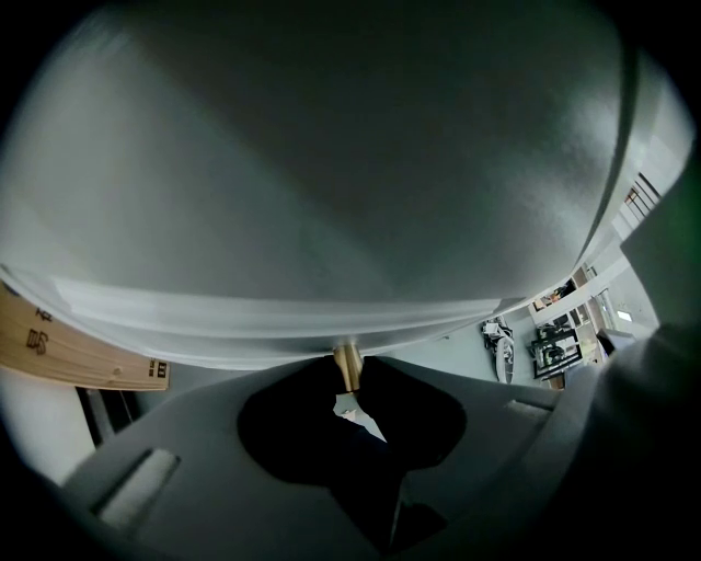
Can you tell if the spot at (462, 355) is closer to the camera than the spot at (498, 327)?
Yes
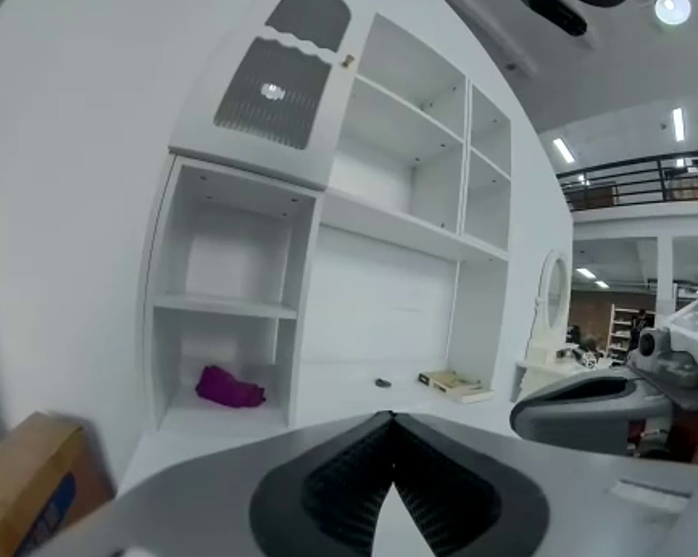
Can you tell if the spot at (469, 276) is closer to the camera than the spot at (352, 234)?
No
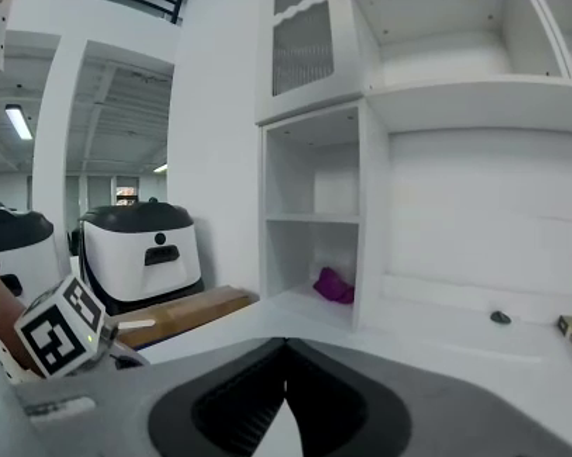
Can you tell if the spot at (163, 241) is closer to the camera than the spot at (210, 267)?
Yes
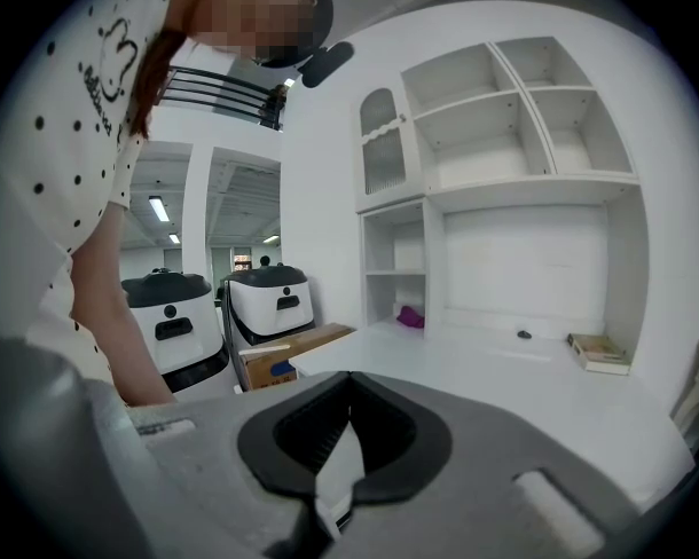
Can you tell if the spot at (230, 293) is closer to the camera than the spot at (244, 364)?
No
